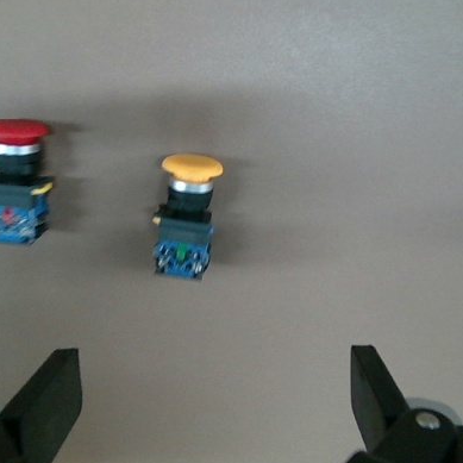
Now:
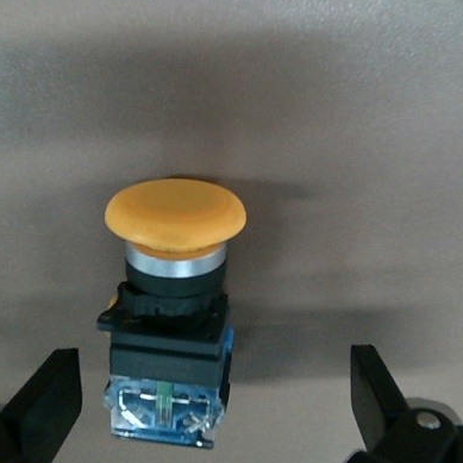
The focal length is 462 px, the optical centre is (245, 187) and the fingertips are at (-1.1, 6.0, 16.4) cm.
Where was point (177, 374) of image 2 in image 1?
[188, 240]
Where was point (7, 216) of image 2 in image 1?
[105, 169]
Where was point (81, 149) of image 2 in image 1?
[146, 138]
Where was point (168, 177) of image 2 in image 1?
[187, 153]
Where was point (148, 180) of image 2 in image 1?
[177, 153]
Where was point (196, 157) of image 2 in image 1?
[201, 145]
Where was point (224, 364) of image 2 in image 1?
[209, 238]
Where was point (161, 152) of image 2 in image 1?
[184, 142]
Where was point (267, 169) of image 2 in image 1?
[233, 152]
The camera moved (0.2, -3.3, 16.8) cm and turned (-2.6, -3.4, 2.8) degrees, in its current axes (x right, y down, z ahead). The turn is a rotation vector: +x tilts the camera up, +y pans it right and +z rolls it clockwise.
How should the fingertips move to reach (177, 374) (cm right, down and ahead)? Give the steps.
Same point in image 1: (188, 240)
Lens distortion: small
Without the rotation = (188, 240) rotated by (2.6, 3.4, -2.8) degrees = (218, 221)
Shift in y = 221 - 374 = -153 px
Pixels from centre = 221 - 187 = 34 px
Depth = (focal length * move down - pixels from centre * move ahead) / shift = (462 * (-3.3) - 34 * 16.8) / (-153) = (-1524.6 - 571.2) / (-153) = -2095.8 / (-153) = 13.7 cm
Right of the camera = (x - centre x) * depth / focal length = (177 - 245) * 13.7 / 462 = -2.0 cm
Down from the camera = (y - centre y) * depth / focal length = (374 - 187) * 13.7 / 462 = 5.5 cm
From the fingertips = (right, down, depth) - fingertips = (-2.0, 5.5, 13.7) - (-1.1, 6.0, 16.4) = (-0.9, -0.5, -2.7) cm
Would the fingertips close on that exact spot? maybe
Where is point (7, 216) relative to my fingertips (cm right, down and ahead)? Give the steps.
Same point in image 1: (105, 169)
Lens distortion: small
Without the rotation = (105, 169) rotated by (2.6, 3.4, -2.8) degrees = (133, 155)
Shift in x = 133 - 7 = 126 px
Pixels from centre = 133 - 245 = -112 px
Depth = (focal length * move right - pixels from centre * move ahead) / shift = (462 * 0.2 - (-112) * 16.8) / 126 = (92.4 - (-1881.6)) / 126 = 1974 / 126 = 15.7 cm
Right of the camera = (x - centre x) * depth / focal length = (7 - 245) * 15.7 / 462 = -8.1 cm
Down from the camera = (y - centre y) * depth / focal length = (216 - 187) * 15.7 / 462 = 1.0 cm
From the fingertips = (right, down, depth) - fingertips = (-8.1, 1.0, 15.7) - (-1.1, 6.0, 16.4) = (-7.0, -5.0, -0.7) cm
Would the fingertips close on that exact spot? no
